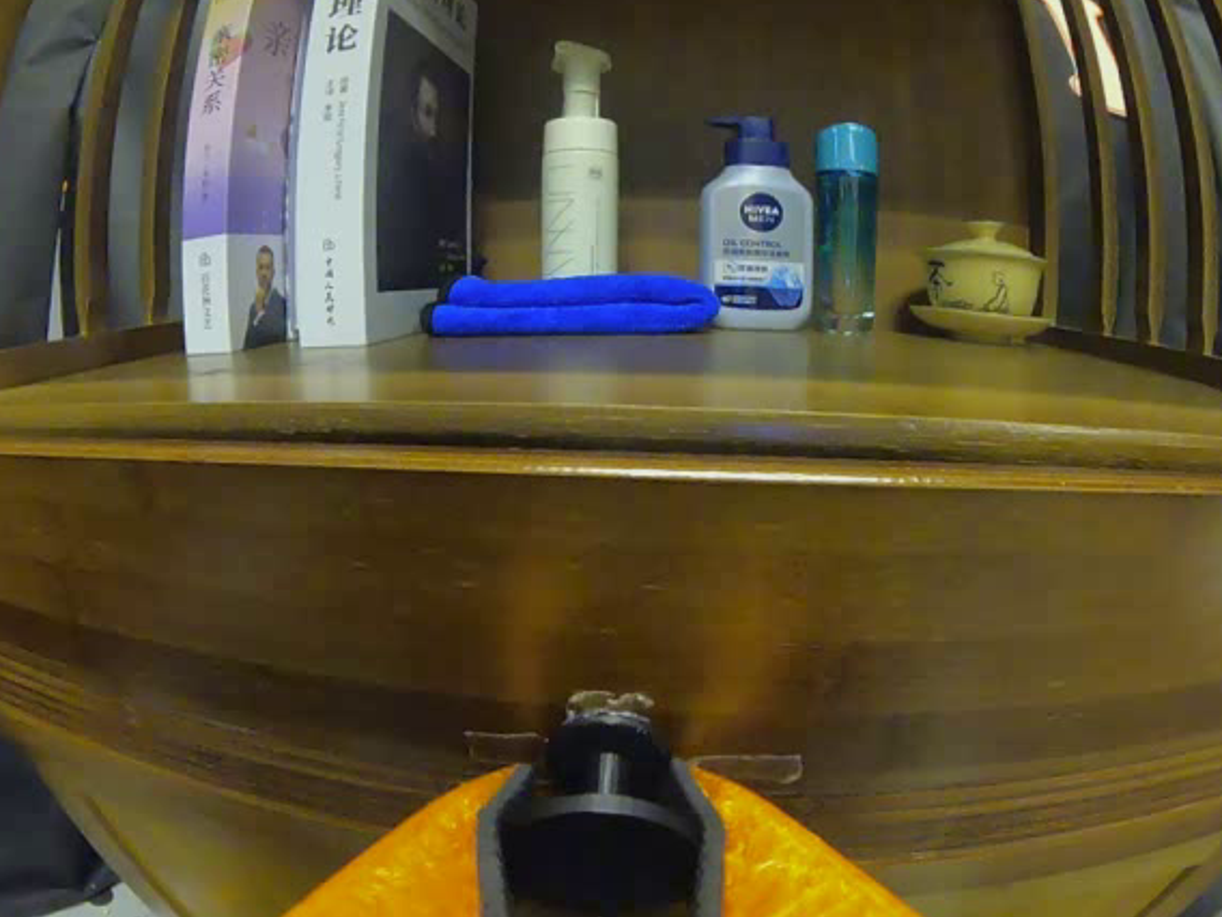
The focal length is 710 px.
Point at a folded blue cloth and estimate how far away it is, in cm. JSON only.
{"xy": [573, 306], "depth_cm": 31.4}
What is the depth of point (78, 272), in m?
0.252
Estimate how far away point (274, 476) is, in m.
0.139
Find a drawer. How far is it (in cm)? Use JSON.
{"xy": [665, 621], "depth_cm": 14.0}
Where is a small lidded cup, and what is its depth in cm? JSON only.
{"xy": [986, 276], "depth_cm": 34.5}
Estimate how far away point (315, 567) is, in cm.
14.5
